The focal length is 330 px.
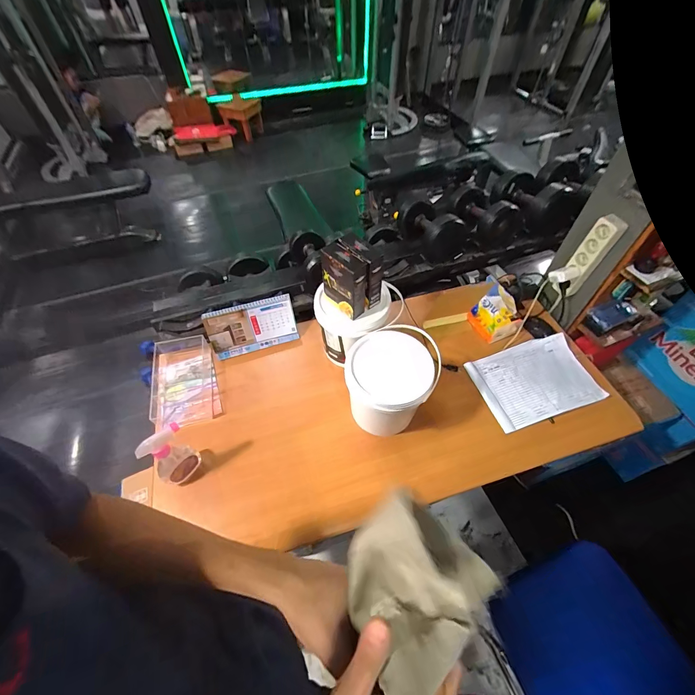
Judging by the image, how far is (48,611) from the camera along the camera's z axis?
0.692 ft

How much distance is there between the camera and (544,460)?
0.827 m

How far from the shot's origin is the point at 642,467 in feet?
4.977

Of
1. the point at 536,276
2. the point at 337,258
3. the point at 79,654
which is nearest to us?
the point at 79,654

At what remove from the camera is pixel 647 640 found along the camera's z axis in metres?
0.823

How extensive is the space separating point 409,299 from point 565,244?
0.505 meters

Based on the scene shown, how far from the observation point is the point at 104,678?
0.767ft

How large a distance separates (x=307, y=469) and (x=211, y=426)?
28.5 centimetres

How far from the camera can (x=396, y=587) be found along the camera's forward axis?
0.307 m

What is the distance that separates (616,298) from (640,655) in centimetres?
92.5

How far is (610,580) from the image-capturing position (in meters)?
0.898

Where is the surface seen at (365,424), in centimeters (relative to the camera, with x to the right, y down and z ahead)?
(4.5, 18.9, 82.3)

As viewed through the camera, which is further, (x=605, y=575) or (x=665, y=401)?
(x=665, y=401)

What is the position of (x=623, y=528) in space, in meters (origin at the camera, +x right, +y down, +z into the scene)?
(1.375, 0.900, 1.661)

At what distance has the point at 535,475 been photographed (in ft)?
4.867

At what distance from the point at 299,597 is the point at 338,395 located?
61.5 cm

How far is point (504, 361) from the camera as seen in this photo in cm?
99.7

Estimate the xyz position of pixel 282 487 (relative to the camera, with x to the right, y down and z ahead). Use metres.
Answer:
(-0.155, 0.333, 0.795)

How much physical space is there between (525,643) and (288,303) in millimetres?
1155

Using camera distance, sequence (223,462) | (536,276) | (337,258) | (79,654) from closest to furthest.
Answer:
(79,654) → (337,258) → (223,462) → (536,276)

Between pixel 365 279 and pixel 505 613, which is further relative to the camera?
pixel 505 613

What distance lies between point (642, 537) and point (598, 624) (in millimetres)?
1074
